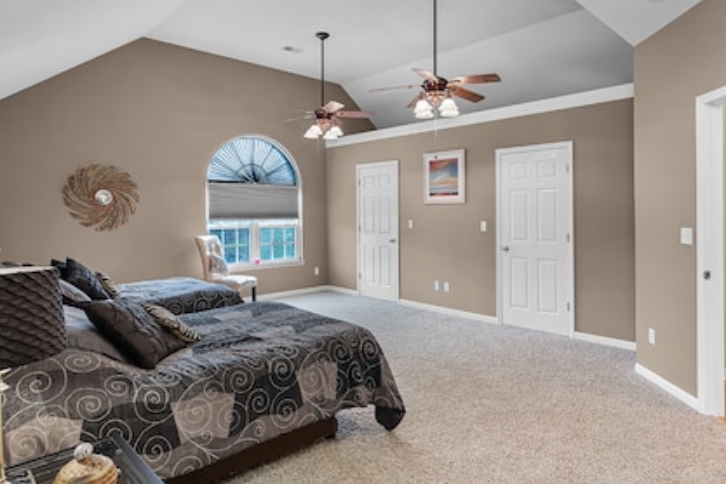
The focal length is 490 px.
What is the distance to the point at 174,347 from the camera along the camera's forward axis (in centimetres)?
273

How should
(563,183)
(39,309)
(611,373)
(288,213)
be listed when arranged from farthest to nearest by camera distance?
(288,213)
(563,183)
(611,373)
(39,309)

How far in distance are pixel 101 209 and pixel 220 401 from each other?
4.44 m

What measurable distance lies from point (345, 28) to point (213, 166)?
273 cm

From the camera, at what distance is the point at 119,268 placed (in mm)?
6128

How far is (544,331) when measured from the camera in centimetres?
524

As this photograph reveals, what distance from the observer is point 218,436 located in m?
2.37

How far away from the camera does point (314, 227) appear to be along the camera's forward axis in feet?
26.0

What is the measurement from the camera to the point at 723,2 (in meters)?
2.70

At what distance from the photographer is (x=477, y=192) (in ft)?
19.2

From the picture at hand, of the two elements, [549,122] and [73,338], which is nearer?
[73,338]

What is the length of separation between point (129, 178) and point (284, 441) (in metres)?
4.60

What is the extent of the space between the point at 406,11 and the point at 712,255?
362cm

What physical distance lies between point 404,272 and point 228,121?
3.24 m

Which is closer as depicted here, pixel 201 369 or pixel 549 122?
pixel 201 369

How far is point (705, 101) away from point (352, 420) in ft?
9.85

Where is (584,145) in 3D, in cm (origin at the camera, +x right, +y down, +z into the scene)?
(226, -99, 482)

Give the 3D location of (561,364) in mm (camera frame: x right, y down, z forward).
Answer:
(1702, 1036, 4174)

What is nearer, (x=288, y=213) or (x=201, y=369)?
(x=201, y=369)

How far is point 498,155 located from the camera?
18.3 feet

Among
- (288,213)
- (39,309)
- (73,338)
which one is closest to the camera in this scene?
(39,309)

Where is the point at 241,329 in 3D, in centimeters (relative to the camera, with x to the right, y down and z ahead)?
(-73, 52, 308)

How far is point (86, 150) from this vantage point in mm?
5861
